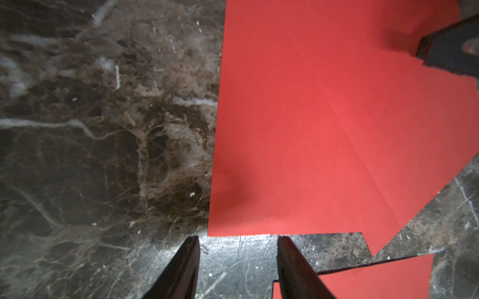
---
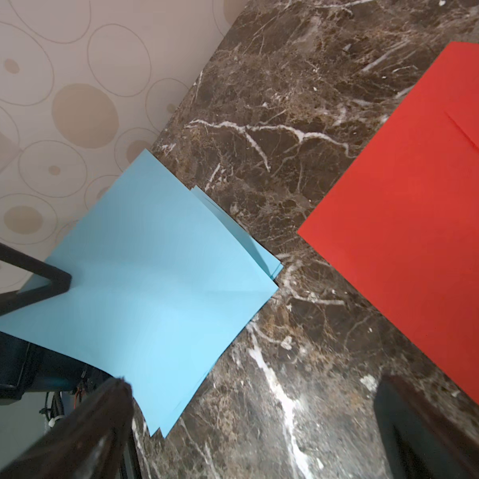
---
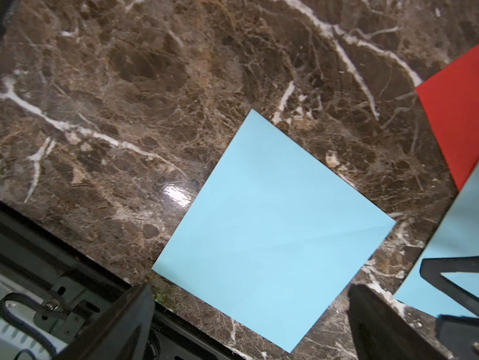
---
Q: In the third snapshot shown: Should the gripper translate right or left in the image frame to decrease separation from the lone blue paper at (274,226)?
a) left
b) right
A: b)
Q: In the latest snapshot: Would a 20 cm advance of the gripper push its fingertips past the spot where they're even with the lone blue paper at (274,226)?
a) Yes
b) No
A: a)
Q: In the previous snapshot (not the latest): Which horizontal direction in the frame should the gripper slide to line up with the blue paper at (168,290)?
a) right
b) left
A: b)
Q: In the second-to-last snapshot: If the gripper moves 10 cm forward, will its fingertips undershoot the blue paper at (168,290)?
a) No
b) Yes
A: b)
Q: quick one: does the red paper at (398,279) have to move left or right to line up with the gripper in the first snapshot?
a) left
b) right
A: a)
